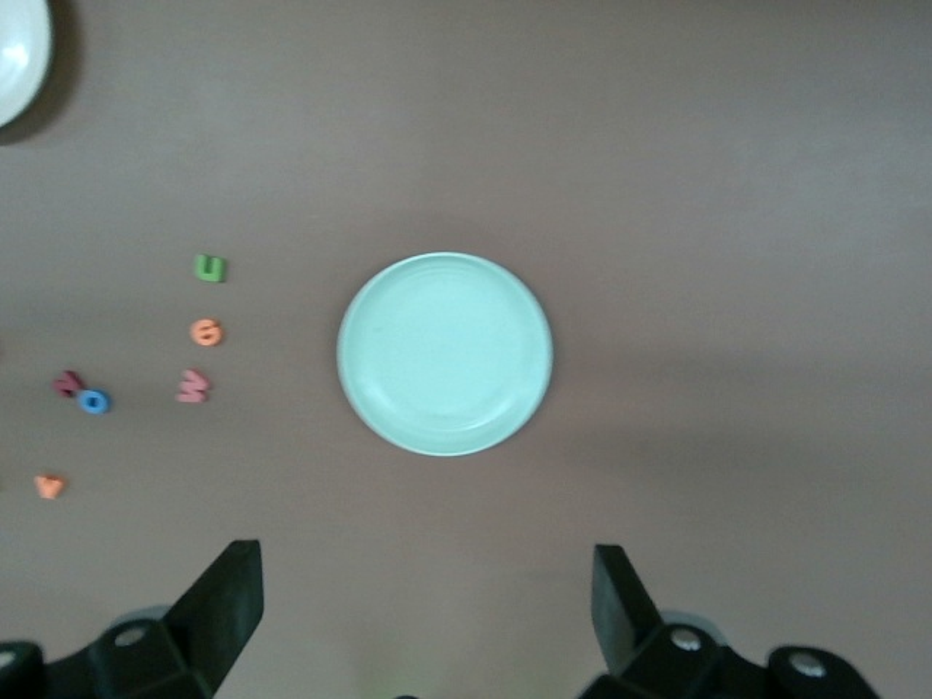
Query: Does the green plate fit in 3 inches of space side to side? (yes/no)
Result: no
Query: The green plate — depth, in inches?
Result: ~21.8 inches
